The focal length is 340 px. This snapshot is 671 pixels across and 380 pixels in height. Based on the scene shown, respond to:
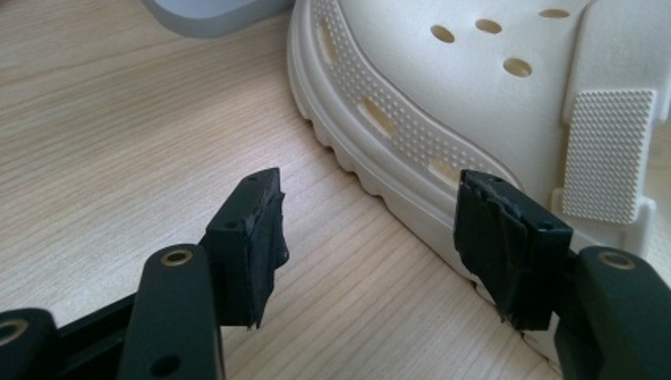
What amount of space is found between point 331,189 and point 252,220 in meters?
0.084

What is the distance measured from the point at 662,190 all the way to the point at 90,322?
0.209m

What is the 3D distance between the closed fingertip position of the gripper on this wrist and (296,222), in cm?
4.6

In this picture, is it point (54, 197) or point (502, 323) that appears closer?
point (54, 197)

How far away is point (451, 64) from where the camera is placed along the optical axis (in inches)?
4.64

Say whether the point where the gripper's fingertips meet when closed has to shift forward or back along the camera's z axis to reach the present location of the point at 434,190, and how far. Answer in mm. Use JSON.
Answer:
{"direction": "forward", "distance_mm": 23}

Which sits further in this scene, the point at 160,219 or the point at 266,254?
the point at 160,219

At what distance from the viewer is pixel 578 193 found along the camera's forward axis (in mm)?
100

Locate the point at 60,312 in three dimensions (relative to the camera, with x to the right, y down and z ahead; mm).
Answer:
(-92, 41, 114)

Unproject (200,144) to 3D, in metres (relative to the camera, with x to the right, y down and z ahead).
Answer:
(-0.058, -0.020, 0.148)

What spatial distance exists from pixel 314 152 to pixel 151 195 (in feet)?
0.232

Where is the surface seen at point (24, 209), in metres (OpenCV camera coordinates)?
(-0.111, 0.007, 0.122)

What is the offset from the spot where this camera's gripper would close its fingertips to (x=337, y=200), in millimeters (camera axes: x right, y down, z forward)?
(-9, 3, 44)

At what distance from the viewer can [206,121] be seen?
15.3 centimetres

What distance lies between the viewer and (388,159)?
0.457 feet

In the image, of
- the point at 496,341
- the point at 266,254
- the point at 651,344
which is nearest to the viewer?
the point at 651,344

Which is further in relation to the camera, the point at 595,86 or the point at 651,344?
the point at 595,86

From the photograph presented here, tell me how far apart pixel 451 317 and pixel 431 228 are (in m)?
0.041

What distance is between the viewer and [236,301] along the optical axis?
0.074 meters

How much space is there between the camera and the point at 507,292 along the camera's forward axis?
0.249 ft

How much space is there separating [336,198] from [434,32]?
78 millimetres

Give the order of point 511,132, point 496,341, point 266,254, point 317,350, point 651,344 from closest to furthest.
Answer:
point 651,344, point 266,254, point 511,132, point 317,350, point 496,341

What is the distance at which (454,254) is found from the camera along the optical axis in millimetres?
149

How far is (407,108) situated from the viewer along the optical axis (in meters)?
0.126

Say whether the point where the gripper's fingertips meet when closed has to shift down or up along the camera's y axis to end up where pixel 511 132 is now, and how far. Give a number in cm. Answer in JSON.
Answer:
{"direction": "up", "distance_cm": 2.1}

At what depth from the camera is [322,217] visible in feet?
0.495

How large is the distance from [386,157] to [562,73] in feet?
0.210
